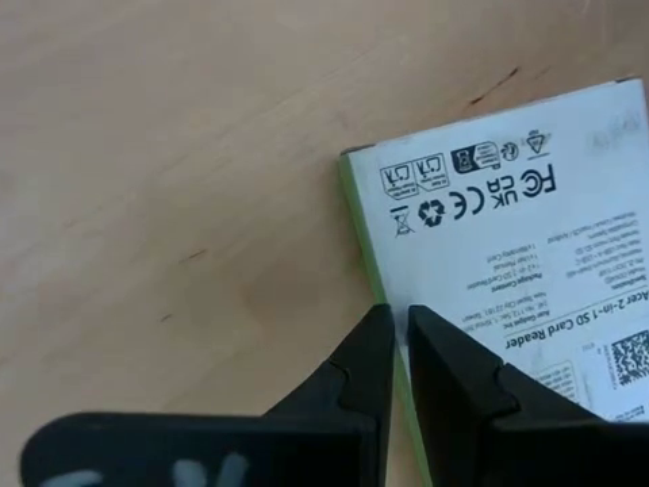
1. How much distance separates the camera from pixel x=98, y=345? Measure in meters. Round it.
roughly 0.10 meters
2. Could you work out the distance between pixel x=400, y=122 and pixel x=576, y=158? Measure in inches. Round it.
roughly 2 inches
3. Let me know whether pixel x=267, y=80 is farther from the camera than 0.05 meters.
yes
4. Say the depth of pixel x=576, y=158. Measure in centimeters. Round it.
roughly 12 centimeters
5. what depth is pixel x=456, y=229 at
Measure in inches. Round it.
roughly 5 inches
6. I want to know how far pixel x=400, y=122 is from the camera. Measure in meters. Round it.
roughly 0.12 meters
